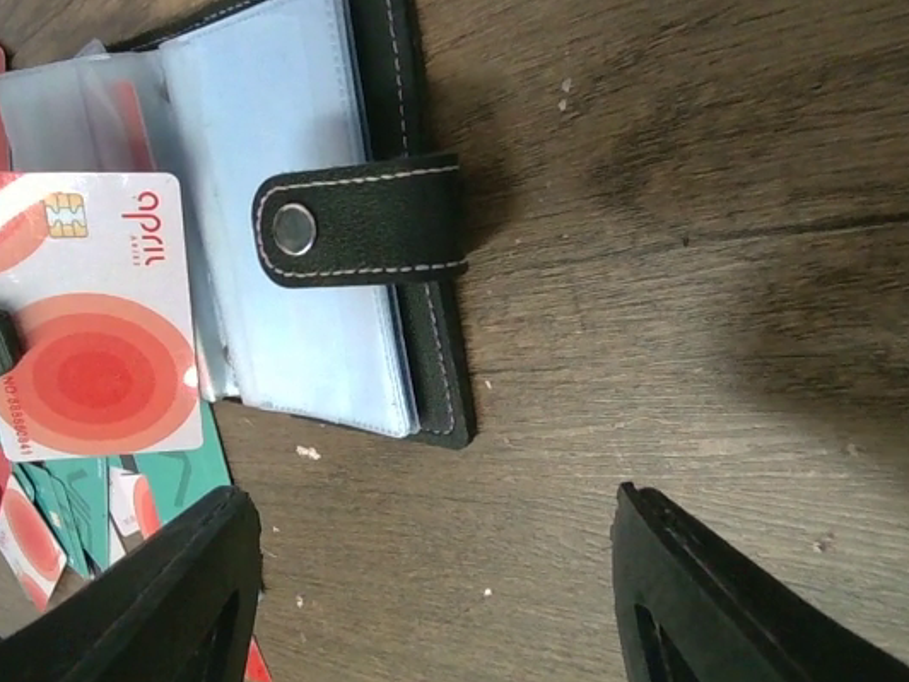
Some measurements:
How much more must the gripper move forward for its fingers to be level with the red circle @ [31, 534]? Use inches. In the gripper's forward direction, the gap from the tips to the red circle @ [31, 534] measures 7.3in.
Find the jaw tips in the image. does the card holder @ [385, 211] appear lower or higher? The card holder @ [385, 211] is higher in the image.
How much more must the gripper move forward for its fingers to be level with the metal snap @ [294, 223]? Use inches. In the gripper's forward direction, the gap from the tips to the metal snap @ [294, 223] measures 1.8in.
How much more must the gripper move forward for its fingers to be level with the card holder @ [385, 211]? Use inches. In the gripper's forward direction, the gap from the tips to the card holder @ [385, 211] measures 1.6in.
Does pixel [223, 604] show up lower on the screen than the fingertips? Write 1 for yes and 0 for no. 1.
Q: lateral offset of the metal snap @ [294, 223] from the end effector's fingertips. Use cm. To line the gripper up with the metal snap @ [294, 223], it needs to move 2.6cm to the left.
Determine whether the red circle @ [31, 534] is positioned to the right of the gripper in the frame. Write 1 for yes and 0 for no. 0
